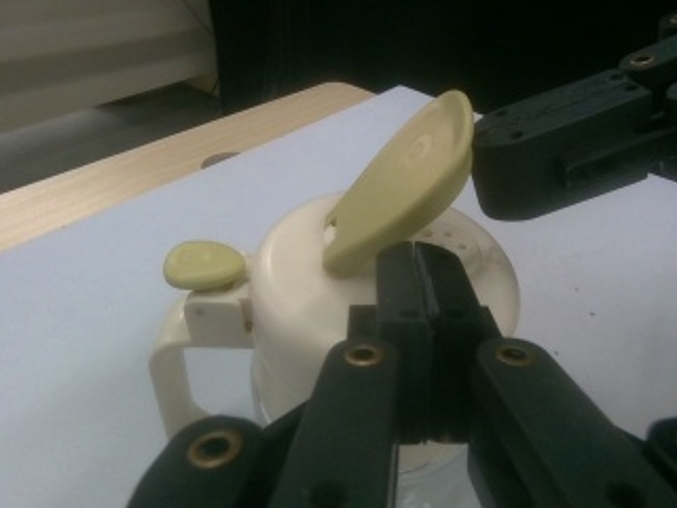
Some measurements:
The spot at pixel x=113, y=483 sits 192mm from the camera.
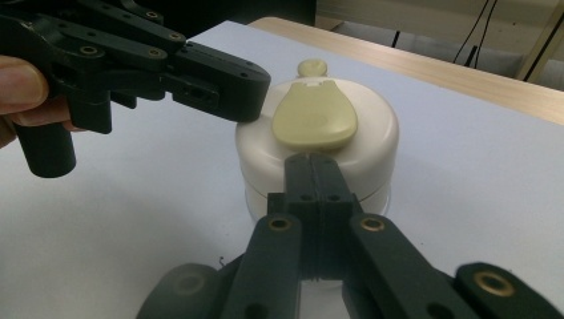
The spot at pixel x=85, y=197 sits 267mm from the camera.
